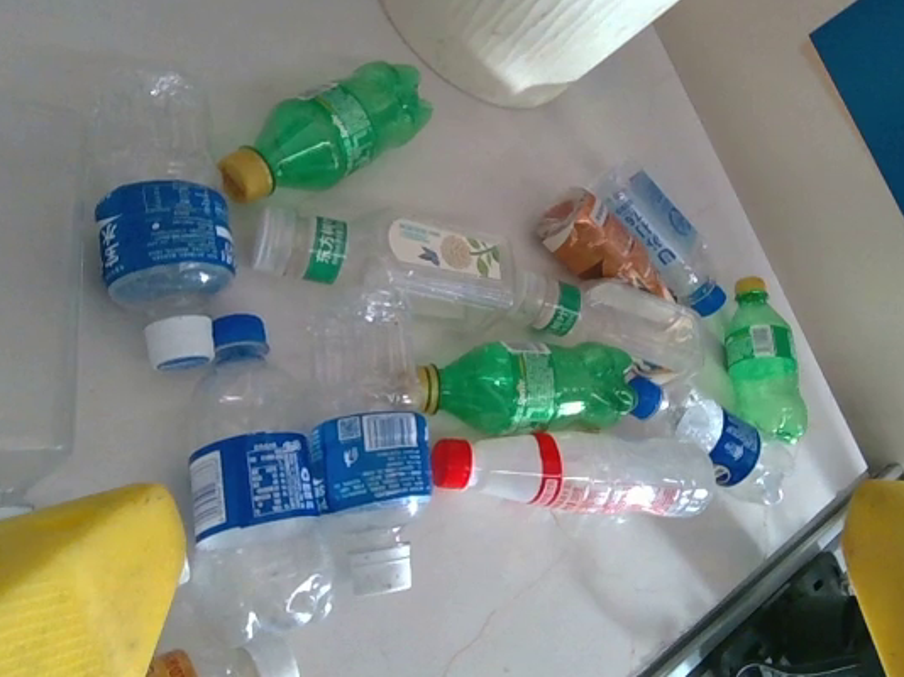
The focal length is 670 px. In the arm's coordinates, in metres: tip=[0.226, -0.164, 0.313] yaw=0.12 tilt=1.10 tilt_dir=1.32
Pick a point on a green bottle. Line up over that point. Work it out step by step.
Green bottle: at (324, 134)
Where the gripper would land: (141, 616)
Gap right in the picture ≈ 0.030 m
Gap up in the picture ≈ 0.260 m
Picture right, in the arm's axes = (cos(yaw), sin(yaw)) = (cos(0.12), sin(0.12)) = (0.993, 0.120)
Picture up, in the arm's axes = (-sin(yaw), cos(yaw)) = (-0.120, 0.993)
Move = gap right · picture right + gap up · picture up = 0.030 · (0.993, 0.120) + 0.260 · (-0.120, 0.993) = (-0.001, 0.262) m
New position = tip + move = (0.226, -0.164) + (-0.001, 0.262) = (0.225, 0.098) m
Length of the move = √((-0.001)² + 0.262²) = 0.262 m
Lined up already (within 0.02 m)? 0.262 ≥ 0.02, so no
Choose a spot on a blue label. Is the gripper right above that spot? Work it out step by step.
Blue label: at (249, 478)
Where the gripper would land: (141, 616)
Gap right in the picture ≈ 0.024 m
Gap up in the picture ≈ 0.055 m
Picture right, in the arm's axes = (cos(yaw), sin(yaw)) = (cos(0.12), sin(0.12)) = (0.993, 0.120)
Picture up, in the arm's axes = (-sin(yaw), cos(yaw)) = (-0.120, 0.993)
Move = gap right · picture right + gap up · picture up = 0.024 · (0.993, 0.120) + 0.055 · (-0.120, 0.993) = (0.017, 0.057) m
New position = tip + move = (0.226, -0.164) + (0.017, 0.057) = (0.243, -0.107) m
Length of the move = √(0.017² + 0.057²) = 0.059 m
Lined up (within 0.02 m)? 0.059 ≥ 0.02, so no
